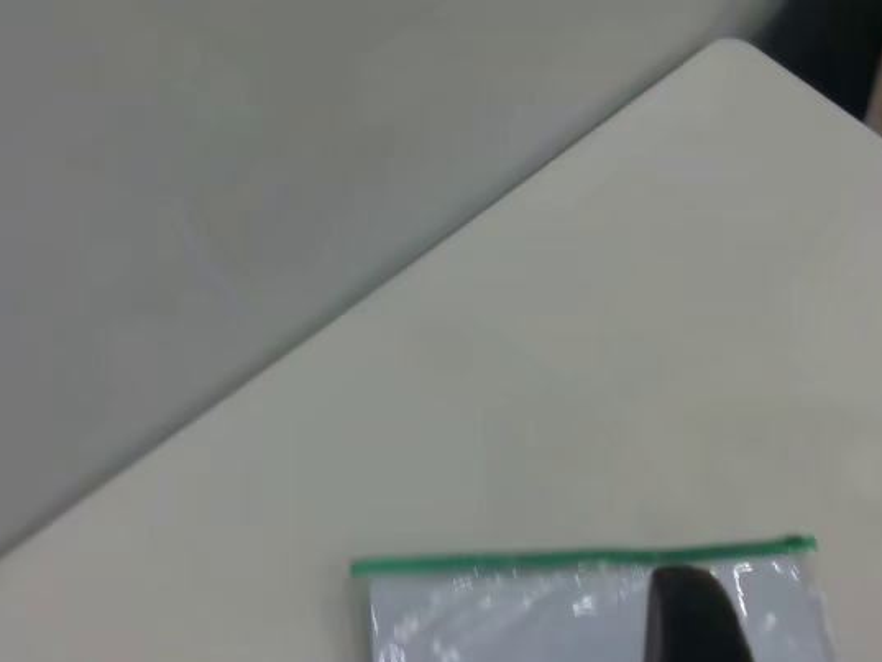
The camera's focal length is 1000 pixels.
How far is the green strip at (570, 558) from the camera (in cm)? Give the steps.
Real size ≈ 31.1 cm
Endpoints: (350, 569), (814, 546)
Size in pixels = √((814 − 350)² + (569 − 546)²) = 465 px
Depth = focal length × real size ÷ size in pixels = 1000 × 31.1 ÷ 465 = 66.9 cm
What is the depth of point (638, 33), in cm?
77.9
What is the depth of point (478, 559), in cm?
66.7
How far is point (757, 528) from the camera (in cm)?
70.4
